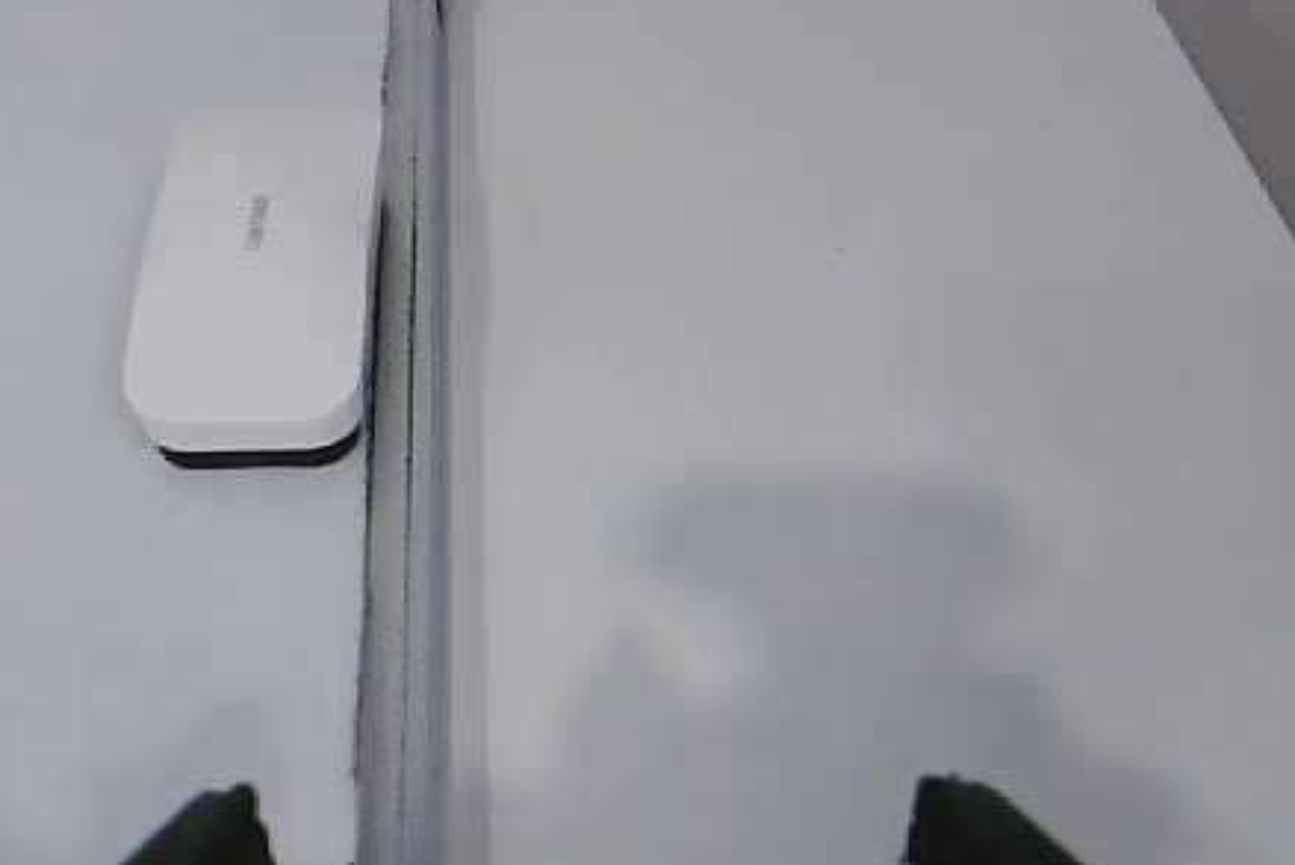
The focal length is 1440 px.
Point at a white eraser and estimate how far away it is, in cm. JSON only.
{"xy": [246, 352], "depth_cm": 37.3}
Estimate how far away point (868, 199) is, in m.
0.461
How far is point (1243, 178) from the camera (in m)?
0.470
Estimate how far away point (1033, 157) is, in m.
0.475
